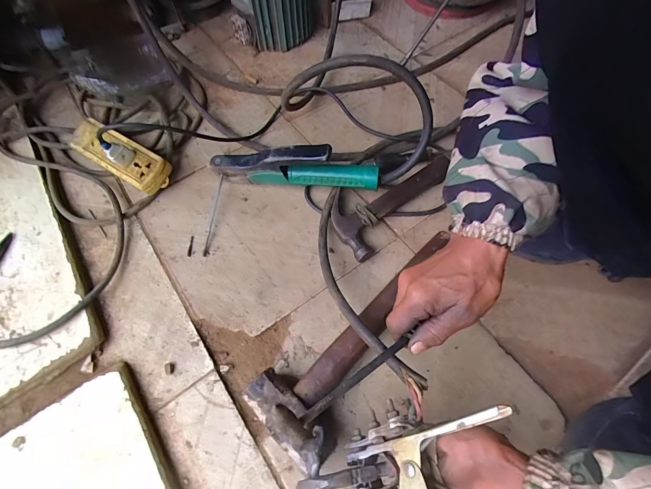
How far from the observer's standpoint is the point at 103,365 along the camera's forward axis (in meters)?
0.416

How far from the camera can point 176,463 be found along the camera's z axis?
1.199 feet

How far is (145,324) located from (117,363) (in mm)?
54

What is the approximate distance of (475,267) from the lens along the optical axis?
29.2 cm

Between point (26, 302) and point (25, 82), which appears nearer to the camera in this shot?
point (26, 302)

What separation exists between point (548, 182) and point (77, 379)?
1.861 ft

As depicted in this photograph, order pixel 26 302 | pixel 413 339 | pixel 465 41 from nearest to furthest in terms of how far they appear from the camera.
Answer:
pixel 413 339 → pixel 26 302 → pixel 465 41

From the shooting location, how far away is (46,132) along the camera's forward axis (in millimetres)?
592

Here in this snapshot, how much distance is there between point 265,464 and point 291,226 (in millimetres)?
300

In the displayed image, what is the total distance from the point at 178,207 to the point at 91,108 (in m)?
0.339

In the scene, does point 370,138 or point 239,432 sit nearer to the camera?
point 239,432

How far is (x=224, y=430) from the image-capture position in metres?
0.375

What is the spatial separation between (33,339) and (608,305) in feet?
2.452

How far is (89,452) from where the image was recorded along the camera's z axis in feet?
1.186

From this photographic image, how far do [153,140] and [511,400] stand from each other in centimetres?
65.2

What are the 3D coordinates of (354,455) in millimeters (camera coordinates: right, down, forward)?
(29, 205, 317)

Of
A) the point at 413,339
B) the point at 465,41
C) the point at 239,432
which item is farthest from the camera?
the point at 465,41

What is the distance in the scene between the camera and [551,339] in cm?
41.0

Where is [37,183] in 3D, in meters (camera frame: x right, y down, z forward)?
(-0.478, -0.101, 0.538)

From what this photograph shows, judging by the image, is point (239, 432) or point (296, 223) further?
point (296, 223)

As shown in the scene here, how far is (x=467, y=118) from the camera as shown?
1.088ft

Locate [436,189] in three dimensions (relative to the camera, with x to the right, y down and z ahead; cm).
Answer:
(17.3, -8.6, 50.3)

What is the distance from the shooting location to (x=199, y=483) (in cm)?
35.6
